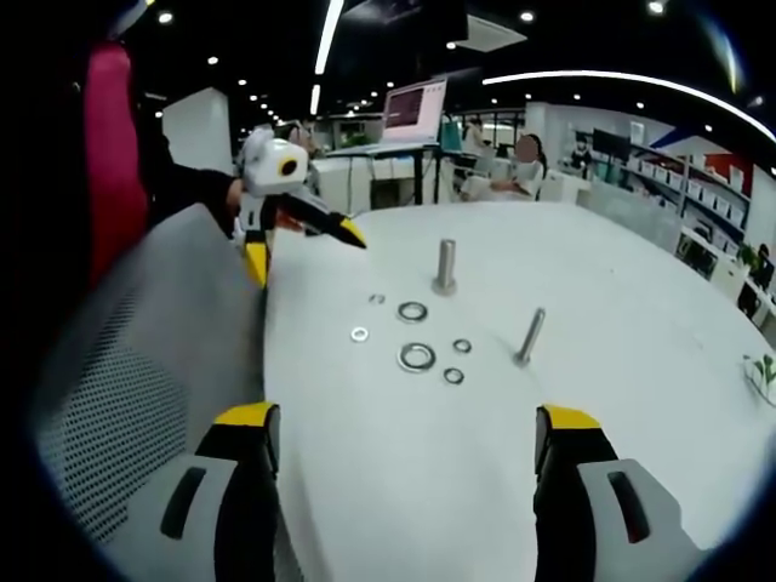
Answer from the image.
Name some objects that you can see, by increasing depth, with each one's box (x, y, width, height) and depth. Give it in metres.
metal washer: [443, 367, 21, 19]; 0.219 m
metal bolt: [514, 308, 32, 58]; 0.226 m
metal washer: [398, 342, 38, 31]; 0.235 m
metal washer: [452, 338, 20, 16]; 0.250 m
metal washer: [350, 327, 19, 16]; 0.265 m
metal washer: [398, 301, 30, 23]; 0.301 m
metal bolt: [432, 239, 24, 57]; 0.316 m
laptop: [327, 79, 120, 79]; 0.752 m

